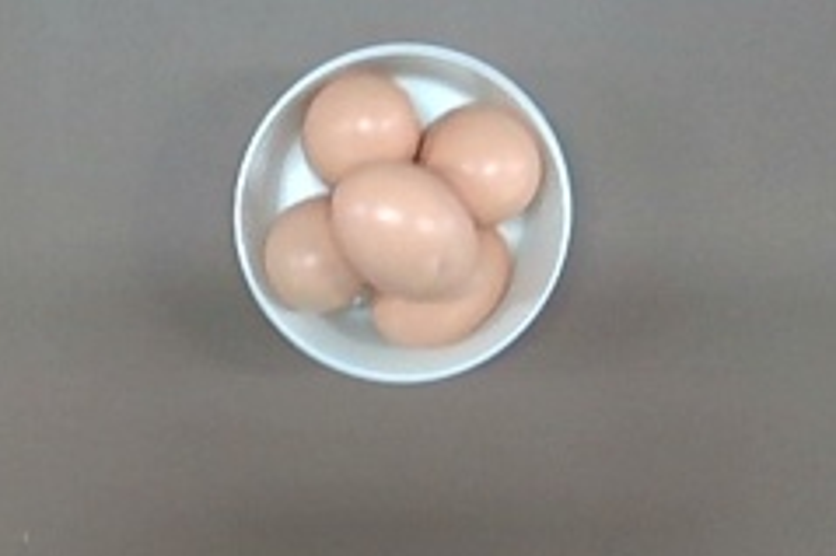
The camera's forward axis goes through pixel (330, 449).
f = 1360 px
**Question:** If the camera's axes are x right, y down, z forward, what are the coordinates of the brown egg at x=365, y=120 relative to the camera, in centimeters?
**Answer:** (1.2, -11.3, 46.5)

